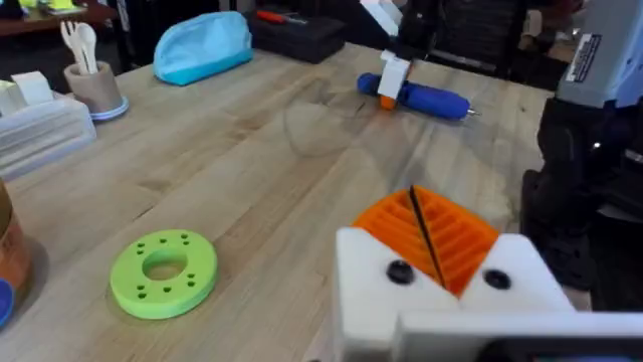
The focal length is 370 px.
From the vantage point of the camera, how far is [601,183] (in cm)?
38.5

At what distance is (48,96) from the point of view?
0.464m

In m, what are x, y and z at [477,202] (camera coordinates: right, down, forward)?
(0.203, 0.023, 0.467)

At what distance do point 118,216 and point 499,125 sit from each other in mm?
612

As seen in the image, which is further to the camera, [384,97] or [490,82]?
[490,82]

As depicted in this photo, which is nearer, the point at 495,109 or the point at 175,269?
the point at 175,269

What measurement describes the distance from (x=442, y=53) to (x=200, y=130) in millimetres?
1475

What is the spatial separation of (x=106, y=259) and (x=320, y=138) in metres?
0.328

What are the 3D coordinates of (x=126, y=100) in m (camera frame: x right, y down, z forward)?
(-0.298, -0.131, 0.567)

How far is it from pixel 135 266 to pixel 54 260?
8.7cm

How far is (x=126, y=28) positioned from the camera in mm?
2475

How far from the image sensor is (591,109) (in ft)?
1.181

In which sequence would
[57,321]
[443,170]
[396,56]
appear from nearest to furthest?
[57,321], [443,170], [396,56]

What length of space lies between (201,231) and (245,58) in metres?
0.492

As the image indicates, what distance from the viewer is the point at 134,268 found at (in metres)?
0.317

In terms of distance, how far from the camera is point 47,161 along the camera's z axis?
45.0cm

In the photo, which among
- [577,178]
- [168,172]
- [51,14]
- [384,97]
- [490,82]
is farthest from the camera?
[51,14]

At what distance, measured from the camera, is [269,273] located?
0.350 meters

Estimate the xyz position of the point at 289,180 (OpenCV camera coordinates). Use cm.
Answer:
(-3.7, -0.5, 46.8)

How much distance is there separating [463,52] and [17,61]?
2914 millimetres

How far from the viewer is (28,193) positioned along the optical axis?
40.6 centimetres

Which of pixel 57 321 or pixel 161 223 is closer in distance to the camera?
pixel 57 321

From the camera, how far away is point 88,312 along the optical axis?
0.302 metres
